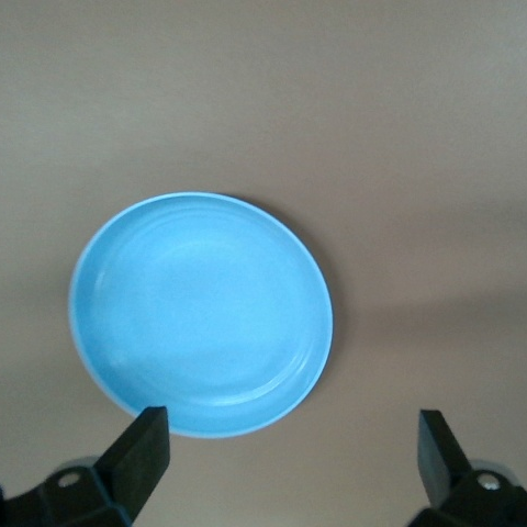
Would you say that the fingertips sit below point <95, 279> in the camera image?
yes
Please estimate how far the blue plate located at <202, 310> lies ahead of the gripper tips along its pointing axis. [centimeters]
18.4
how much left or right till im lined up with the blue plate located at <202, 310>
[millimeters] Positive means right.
-88
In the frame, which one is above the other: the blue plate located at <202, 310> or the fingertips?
the blue plate located at <202, 310>
